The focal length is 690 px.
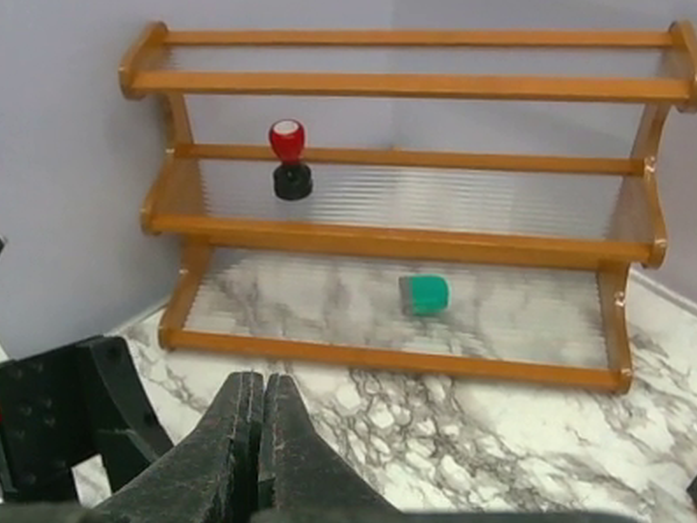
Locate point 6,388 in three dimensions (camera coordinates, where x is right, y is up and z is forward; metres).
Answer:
(-0.133, -0.049, 0.254)

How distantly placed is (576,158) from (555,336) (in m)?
0.189

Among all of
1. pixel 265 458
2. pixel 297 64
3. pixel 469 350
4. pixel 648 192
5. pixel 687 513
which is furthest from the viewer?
pixel 469 350

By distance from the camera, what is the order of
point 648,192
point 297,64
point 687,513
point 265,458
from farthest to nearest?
1. point 297,64
2. point 648,192
3. point 687,513
4. point 265,458

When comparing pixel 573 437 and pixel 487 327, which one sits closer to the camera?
pixel 573 437

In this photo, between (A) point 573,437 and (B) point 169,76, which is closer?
(B) point 169,76

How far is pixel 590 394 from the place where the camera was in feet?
2.330

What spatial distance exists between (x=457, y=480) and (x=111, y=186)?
475mm

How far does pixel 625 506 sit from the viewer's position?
621mm

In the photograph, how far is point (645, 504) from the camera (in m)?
0.622

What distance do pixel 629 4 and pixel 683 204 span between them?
213 mm

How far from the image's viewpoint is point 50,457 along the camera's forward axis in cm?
26.4

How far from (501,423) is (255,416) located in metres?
0.615

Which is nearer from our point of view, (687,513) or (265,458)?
(265,458)

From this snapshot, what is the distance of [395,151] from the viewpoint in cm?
75.8

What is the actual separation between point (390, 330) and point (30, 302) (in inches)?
15.95

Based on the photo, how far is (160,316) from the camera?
81.1cm

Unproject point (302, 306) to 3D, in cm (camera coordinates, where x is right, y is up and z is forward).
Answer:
(-5.5, -5.3, 81.2)

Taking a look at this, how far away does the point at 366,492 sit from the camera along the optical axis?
82 mm

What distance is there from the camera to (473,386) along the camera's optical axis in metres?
0.722

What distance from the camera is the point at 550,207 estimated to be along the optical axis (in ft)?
2.521

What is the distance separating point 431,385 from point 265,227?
0.239 metres

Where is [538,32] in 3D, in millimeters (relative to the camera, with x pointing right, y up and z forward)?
(170, 206, 650)
